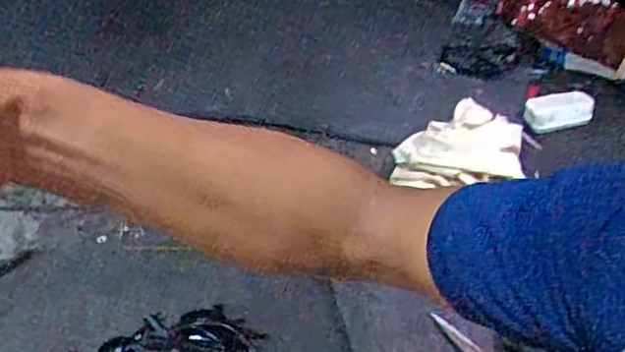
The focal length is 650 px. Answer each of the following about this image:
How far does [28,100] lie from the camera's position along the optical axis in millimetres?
308

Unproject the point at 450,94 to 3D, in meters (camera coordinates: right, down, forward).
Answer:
(0.291, -0.171, 1.360)

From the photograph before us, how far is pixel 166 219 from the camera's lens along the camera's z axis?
0.368 metres

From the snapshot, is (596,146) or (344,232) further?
(596,146)

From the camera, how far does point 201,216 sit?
1.225ft

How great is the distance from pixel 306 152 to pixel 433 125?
851mm

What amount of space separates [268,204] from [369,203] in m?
0.064

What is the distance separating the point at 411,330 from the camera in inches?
34.59

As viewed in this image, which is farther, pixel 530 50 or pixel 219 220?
pixel 530 50

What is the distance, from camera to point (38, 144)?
0.319 metres

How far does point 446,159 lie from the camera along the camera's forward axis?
1.105 metres

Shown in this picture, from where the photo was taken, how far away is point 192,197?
0.368m

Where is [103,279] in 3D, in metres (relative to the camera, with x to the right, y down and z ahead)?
(-0.309, 0.153, 0.955)

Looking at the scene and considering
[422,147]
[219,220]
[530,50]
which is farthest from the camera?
[530,50]

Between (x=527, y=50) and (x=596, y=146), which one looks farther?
(x=527, y=50)

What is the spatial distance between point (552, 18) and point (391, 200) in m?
1.124

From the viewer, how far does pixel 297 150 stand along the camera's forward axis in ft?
1.298

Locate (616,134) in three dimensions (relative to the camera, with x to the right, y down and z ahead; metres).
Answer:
(0.568, -0.078, 1.206)

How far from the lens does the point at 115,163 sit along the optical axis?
341 mm

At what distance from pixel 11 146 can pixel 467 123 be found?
941mm

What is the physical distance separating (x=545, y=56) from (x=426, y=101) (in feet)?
0.874

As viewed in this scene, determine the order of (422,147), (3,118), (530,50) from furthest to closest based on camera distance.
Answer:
(530,50)
(422,147)
(3,118)

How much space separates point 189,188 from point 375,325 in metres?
0.586
